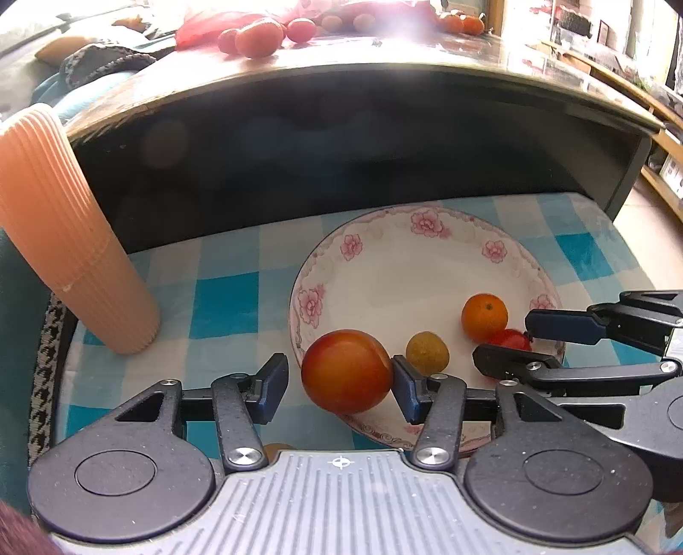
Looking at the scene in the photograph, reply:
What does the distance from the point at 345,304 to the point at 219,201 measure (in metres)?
0.139

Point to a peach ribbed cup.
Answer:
(64, 235)

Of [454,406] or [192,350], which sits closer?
[454,406]

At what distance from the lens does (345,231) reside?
0.776ft

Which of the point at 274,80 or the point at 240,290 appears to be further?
the point at 240,290

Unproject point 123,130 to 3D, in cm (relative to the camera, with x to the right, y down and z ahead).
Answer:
(-15.6, -11.3, 16.7)

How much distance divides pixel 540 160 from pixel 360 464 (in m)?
0.319

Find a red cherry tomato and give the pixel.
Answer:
(507,339)

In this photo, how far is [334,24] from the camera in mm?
303

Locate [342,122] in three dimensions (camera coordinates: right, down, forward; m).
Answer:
(0.001, -0.119, 0.207)

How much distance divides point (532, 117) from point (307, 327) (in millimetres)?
255

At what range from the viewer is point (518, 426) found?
2.55 inches

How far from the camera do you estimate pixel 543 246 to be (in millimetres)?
259

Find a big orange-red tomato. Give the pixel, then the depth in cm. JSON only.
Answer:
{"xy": [345, 371], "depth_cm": 12.5}

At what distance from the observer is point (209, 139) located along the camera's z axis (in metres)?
0.199

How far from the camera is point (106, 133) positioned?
0.162m

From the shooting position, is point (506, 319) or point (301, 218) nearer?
point (506, 319)

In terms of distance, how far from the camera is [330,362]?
127mm

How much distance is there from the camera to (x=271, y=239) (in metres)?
0.273

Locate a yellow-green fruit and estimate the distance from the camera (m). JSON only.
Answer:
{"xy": [427, 351], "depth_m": 0.180}

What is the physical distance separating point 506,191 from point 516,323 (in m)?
0.156
